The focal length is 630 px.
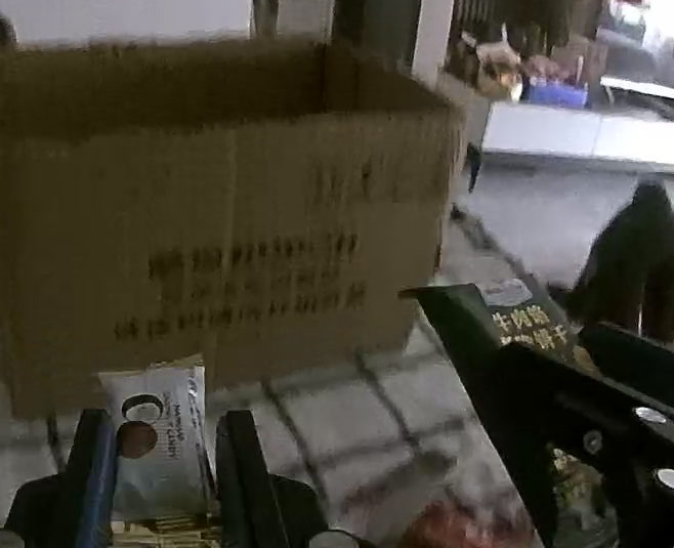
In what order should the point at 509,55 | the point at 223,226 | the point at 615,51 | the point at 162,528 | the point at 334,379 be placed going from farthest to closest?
the point at 615,51 > the point at 509,55 > the point at 334,379 > the point at 223,226 > the point at 162,528

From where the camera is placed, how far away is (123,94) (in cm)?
34.6

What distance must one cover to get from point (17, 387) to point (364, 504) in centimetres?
16.7

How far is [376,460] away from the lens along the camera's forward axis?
308mm

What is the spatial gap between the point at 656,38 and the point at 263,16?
7.409 feet

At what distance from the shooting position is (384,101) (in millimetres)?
367

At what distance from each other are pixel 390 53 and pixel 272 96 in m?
2.857

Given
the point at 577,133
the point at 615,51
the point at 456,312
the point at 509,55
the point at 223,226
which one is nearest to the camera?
the point at 456,312

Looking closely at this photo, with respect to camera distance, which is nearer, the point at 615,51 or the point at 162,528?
the point at 162,528

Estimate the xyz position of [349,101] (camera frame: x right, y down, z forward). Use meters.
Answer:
(0.011, -0.109, 0.396)

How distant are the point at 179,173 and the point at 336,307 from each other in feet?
0.403

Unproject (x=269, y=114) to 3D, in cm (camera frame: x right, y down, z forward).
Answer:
(-4.2, -10.4, 40.4)

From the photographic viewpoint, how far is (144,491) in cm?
10.6

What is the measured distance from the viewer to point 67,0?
119.7 centimetres

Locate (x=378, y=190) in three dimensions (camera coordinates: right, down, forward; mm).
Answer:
(20, -39, 295)

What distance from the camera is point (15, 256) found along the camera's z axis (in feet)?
0.728

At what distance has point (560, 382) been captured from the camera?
14.1 centimetres

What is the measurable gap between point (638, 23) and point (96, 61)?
317.9 cm

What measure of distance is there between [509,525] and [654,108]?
10.130 feet

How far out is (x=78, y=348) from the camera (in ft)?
0.865

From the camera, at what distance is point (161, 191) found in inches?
9.36

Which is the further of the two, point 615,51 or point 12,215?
point 615,51

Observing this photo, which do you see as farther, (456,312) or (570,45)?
(570,45)
